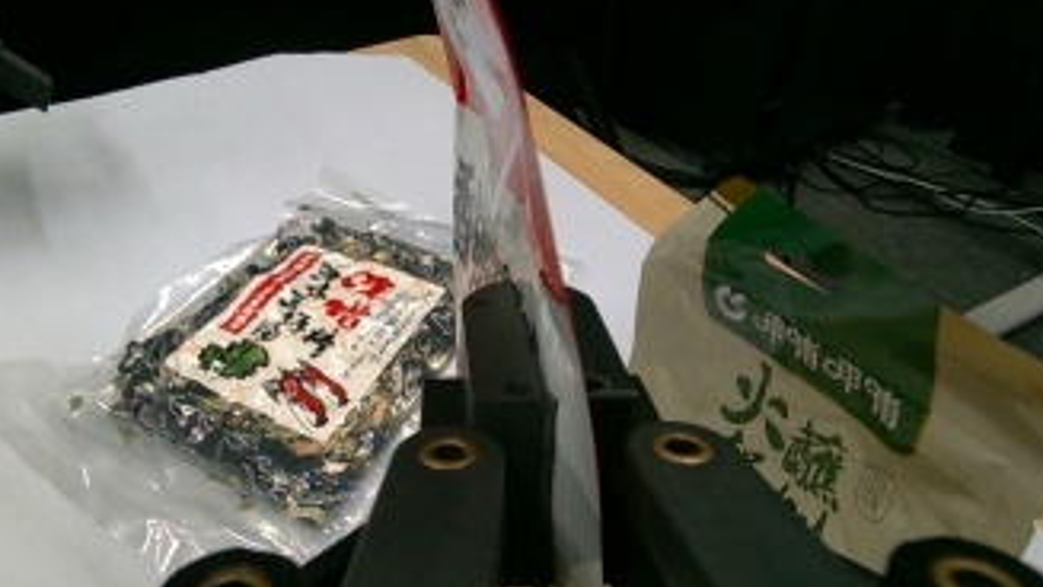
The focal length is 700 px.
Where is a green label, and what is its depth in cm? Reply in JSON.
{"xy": [808, 298], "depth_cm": 17.6}
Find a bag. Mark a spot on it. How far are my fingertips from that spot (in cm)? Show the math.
Where the fingertips would meet: at (516, 331), depth ≈ 11.2 cm
Bag: at (901, 422), depth ≈ 15.9 cm
Ahead = object depth - fingertip depth = 15.9 - 11.2 = 4.7 cm
Right of the fingertips ≈ 9.3 cm
Down from the fingertips ≈ 2.4 cm
Total distance = √(ahead² + right² + down²) = √(4.7² + 9.3² + 2.4²) = 10.7 cm
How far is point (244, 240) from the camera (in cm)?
45.4
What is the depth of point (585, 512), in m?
0.071
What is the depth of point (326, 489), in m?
0.301
